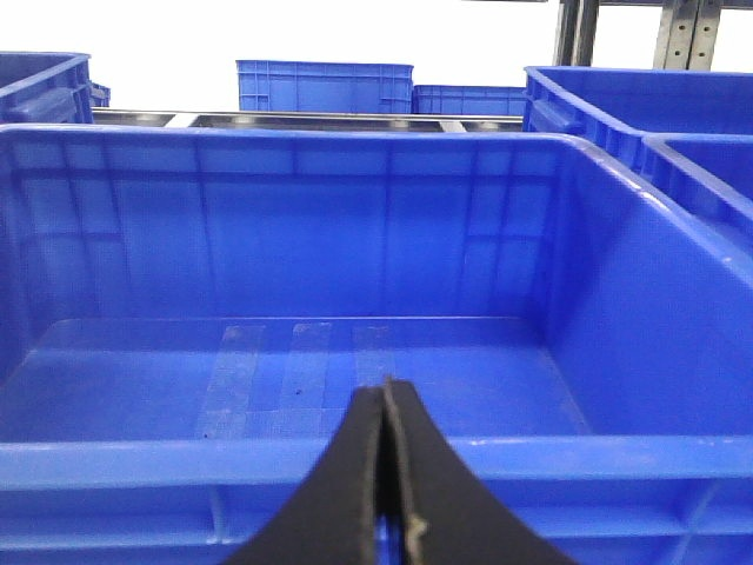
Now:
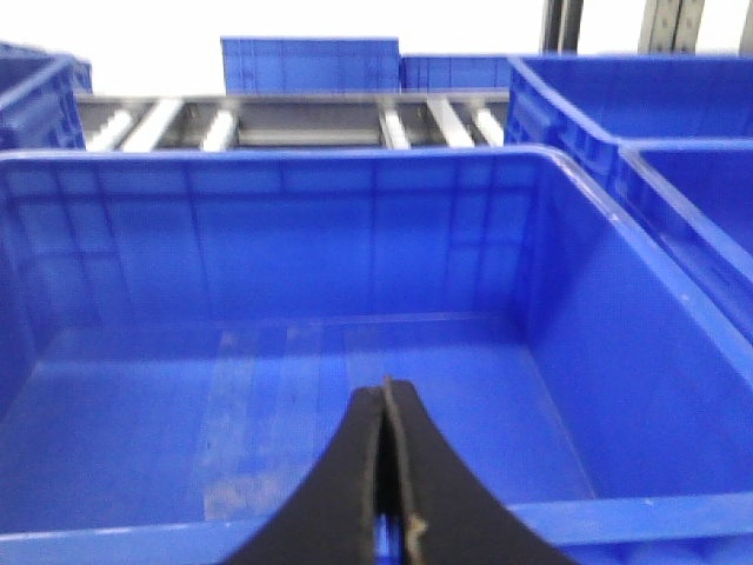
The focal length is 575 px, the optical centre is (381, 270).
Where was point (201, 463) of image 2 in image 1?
hidden
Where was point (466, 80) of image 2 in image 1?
[478, 109]
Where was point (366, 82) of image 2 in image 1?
[379, 109]
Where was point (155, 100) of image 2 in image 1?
[170, 114]
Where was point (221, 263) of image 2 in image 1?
[228, 249]
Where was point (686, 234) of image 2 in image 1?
[720, 215]
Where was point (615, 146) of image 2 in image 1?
[639, 137]
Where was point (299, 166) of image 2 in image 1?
[313, 147]
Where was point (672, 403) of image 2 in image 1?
[715, 379]
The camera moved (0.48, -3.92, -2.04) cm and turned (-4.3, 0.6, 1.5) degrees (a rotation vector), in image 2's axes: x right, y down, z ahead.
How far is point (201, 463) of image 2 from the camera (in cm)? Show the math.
In image 1: hidden, so can't triangulate
Depth by eye ≈ 36.9 cm
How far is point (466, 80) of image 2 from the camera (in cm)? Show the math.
In image 1: (478, 109)
Lens distortion: small
With the camera's turn undone = (478, 109) rotated by (4.3, -0.6, -1.5) degrees = (469, 59)
Disparity in y = 59 - 80 = -21 px
Pixels from centre = 59 - 270 = -211 px
Depth = (focal length * move down - pixels from centre * move ahead) / disparity = (575 * (-3.92) - (-211) * (-2.04)) / (-21) = (-2254 - 430.44) / (-21) = -2684.44 / (-21) = 127.8 cm
